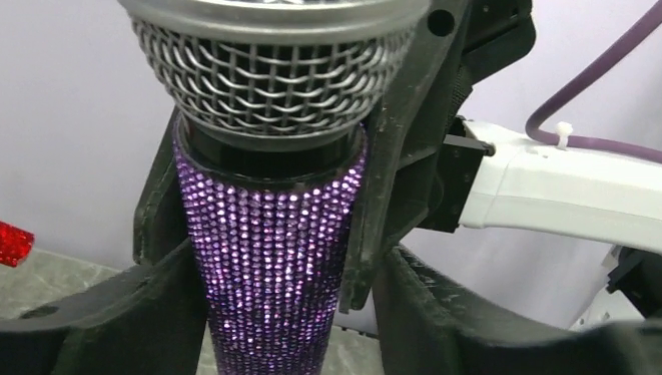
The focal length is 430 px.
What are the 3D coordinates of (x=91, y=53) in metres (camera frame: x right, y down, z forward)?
(-0.326, -0.182, 0.569)

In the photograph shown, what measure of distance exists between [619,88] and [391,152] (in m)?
0.599

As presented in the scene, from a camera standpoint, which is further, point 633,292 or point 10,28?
point 10,28

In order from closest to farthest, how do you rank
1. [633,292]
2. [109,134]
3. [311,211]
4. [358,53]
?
[358,53] < [311,211] < [633,292] < [109,134]

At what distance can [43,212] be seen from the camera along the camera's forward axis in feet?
2.264

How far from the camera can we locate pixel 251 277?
0.098 metres

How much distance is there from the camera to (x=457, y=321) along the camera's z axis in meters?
0.075

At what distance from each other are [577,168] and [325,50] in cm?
24.7

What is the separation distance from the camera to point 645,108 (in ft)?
1.901

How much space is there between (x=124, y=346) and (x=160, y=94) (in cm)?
57.8

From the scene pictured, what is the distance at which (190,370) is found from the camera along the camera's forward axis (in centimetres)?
11.6

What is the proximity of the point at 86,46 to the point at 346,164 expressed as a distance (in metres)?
0.611

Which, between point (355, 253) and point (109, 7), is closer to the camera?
point (355, 253)

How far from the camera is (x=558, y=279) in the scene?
699 mm

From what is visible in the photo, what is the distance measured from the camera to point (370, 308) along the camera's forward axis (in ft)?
2.509

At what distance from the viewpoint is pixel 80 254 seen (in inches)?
28.47

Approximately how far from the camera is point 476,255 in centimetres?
68.5

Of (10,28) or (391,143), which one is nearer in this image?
(391,143)

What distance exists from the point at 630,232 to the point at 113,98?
2.001 feet

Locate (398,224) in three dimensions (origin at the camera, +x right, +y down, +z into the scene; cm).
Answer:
(2.1, 1.2, 13.9)

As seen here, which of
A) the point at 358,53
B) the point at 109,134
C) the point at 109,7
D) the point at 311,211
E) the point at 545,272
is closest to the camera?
the point at 358,53

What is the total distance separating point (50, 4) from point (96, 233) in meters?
0.355

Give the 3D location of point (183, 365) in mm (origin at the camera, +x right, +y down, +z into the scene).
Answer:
(-38, 45, 108)
